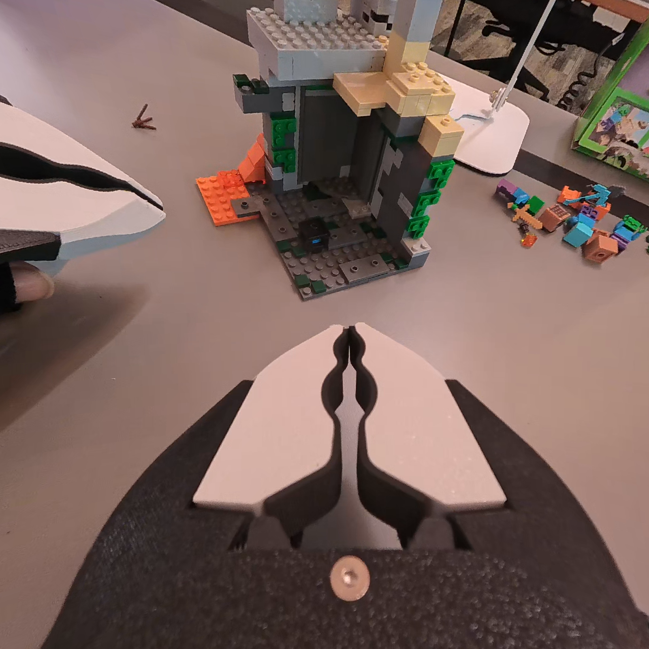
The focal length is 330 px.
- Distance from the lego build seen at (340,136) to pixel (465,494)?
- 24.9 centimetres
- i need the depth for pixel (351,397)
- 18.0 centimetres
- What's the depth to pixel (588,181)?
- 33.6 centimetres
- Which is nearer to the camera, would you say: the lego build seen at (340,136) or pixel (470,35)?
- the lego build seen at (340,136)
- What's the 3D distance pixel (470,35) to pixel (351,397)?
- 351.7 centimetres
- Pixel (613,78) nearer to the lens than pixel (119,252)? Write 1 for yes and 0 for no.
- 0
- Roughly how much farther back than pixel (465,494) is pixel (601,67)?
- 252.5 centimetres
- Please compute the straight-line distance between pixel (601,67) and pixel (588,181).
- 350.7 centimetres
